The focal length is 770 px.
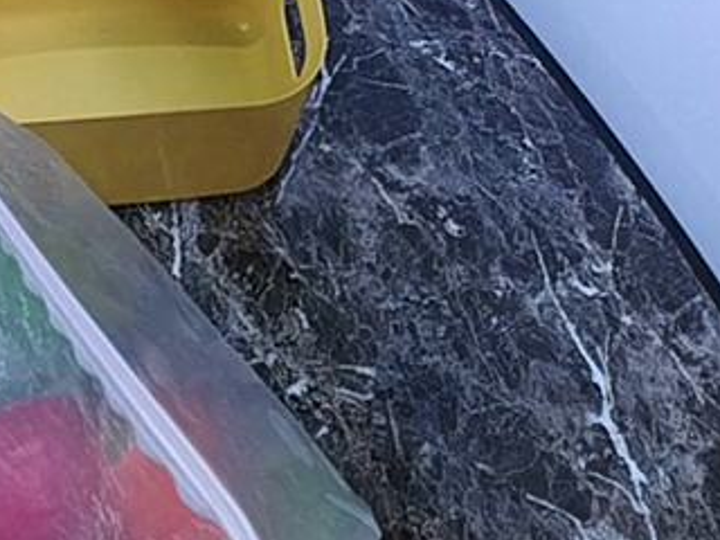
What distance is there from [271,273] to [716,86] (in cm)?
35.6

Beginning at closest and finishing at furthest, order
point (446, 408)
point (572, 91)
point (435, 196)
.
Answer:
point (446, 408) → point (435, 196) → point (572, 91)

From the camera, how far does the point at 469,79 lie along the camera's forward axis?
61.6cm

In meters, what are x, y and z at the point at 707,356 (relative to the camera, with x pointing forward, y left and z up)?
(0.539, -0.261, -0.067)

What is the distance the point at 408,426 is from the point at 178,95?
0.288 metres

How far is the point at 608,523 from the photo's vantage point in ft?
1.527

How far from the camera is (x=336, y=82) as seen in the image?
58.8 centimetres

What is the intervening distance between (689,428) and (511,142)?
25.5cm

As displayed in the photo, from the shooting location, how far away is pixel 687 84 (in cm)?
55.4

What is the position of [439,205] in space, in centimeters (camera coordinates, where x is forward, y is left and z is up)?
(55.1, -5.7, 4.6)

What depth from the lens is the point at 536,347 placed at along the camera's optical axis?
0.513 meters

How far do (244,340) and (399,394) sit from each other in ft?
0.336

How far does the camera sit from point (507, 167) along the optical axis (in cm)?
58.2

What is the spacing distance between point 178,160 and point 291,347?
0.135 m

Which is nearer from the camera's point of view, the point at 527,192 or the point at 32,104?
the point at 32,104

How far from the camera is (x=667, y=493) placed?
482 mm

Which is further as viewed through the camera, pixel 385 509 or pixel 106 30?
pixel 106 30

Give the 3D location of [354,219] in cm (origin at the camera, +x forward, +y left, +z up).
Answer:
(53.2, 0.4, 3.5)

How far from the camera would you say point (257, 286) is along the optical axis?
1.620ft

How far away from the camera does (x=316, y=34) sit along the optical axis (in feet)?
1.515

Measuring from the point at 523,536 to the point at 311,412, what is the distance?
15.2 centimetres

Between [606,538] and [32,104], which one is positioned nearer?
[606,538]

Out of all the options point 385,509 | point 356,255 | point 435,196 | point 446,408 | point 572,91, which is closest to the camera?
point 385,509
